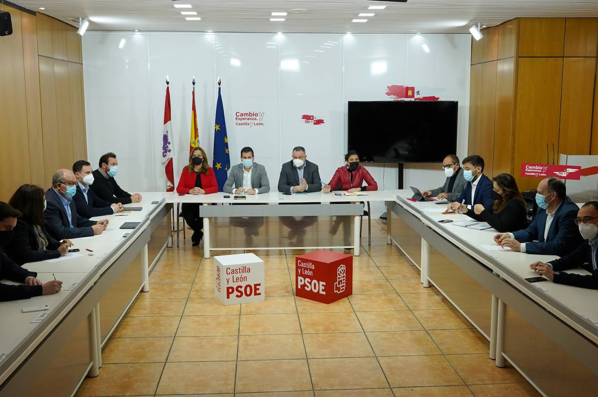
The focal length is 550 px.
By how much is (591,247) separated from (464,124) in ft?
18.8

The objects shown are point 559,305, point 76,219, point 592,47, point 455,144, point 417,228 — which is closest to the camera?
point 559,305

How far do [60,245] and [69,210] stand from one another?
0.88 metres

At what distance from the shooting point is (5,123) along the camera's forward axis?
19.7 ft

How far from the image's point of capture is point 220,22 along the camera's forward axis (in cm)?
759

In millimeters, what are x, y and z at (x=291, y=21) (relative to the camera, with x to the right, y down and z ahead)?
(-103, -2400, 7500)

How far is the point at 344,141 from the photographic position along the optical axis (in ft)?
28.8

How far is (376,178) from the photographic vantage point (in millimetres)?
9016

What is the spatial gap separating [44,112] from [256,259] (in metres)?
3.73

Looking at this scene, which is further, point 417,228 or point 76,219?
point 417,228

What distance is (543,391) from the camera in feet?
10.5

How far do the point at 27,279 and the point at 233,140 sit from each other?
572cm

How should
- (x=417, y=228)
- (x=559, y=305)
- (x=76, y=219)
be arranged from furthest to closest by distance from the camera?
(x=417, y=228)
(x=76, y=219)
(x=559, y=305)

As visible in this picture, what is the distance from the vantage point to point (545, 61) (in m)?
7.20

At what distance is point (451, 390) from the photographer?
3434mm

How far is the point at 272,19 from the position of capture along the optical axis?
24.2 ft

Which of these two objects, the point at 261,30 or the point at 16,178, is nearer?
the point at 16,178

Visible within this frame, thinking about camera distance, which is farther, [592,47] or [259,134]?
[259,134]

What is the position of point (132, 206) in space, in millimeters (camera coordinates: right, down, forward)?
(-1835, 91, 6102)

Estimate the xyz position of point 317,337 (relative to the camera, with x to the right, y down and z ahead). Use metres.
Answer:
(0.14, 1.08, 4.29)

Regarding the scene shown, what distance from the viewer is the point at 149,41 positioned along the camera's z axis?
8367mm

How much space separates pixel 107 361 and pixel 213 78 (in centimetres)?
552

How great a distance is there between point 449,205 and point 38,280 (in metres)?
3.90
